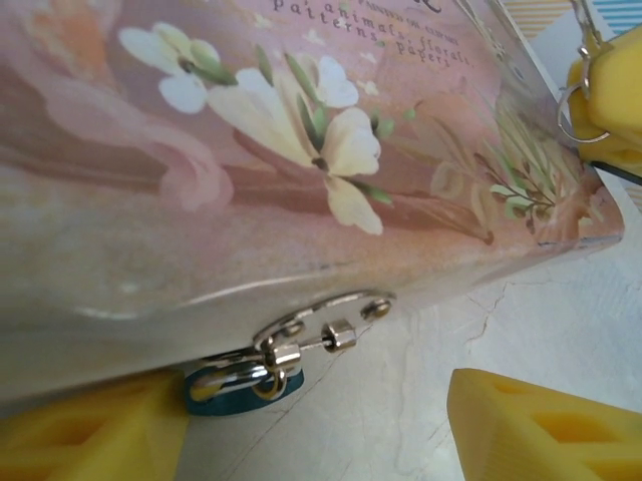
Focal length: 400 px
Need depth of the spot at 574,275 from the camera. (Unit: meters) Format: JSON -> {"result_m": 0.294}
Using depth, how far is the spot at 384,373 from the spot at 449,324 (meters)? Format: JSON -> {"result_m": 0.052}
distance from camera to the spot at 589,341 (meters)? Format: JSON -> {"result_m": 0.264}
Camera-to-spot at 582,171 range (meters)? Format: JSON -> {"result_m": 0.116}
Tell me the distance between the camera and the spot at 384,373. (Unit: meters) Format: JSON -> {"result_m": 0.152}
